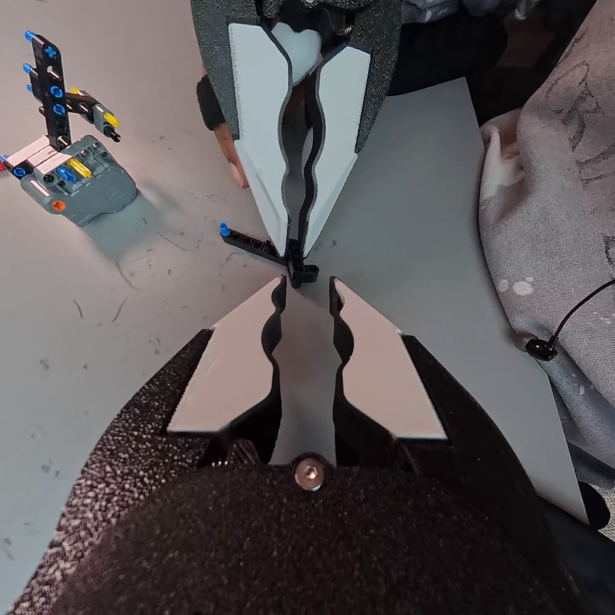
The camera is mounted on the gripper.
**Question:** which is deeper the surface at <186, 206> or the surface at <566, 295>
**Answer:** surface at <186, 206>

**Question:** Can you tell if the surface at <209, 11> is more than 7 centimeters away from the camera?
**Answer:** Yes.

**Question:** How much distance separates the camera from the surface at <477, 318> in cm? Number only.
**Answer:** 17.8

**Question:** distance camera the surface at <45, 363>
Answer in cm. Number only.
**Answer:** 15.3

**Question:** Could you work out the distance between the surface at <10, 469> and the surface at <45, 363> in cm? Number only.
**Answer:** 5.6

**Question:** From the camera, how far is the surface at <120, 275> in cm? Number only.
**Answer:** 17.2

